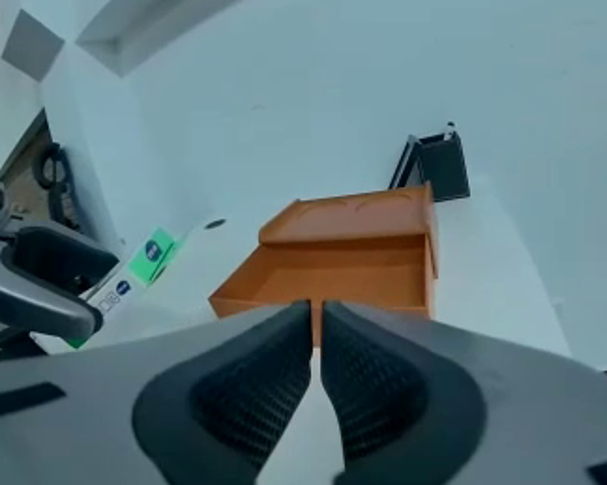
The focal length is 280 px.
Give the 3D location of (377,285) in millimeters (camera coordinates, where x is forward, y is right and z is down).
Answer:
(374, 95, 58)

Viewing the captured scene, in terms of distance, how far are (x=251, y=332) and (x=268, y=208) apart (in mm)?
773

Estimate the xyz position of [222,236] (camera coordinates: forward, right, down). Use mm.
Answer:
(749, -215, -10)

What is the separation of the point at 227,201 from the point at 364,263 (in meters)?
0.632

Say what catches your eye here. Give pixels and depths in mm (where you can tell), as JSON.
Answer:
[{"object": "orange tray", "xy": [345, 251], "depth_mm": 411}, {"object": "box", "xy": [148, 255]}]

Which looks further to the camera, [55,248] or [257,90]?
[257,90]

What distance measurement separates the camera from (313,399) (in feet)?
0.835

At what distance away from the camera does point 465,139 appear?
53.5 centimetres

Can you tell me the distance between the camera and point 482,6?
1.248 feet

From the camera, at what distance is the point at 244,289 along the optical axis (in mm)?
400

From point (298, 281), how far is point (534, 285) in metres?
0.307

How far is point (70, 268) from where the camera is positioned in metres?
0.240

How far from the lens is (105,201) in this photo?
3.061ft

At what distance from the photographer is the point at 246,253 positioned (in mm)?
608

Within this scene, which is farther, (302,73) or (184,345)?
(302,73)

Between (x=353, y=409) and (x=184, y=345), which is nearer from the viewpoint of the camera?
(x=184, y=345)

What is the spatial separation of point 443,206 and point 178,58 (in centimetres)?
88.6

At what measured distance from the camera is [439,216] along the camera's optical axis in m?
0.516
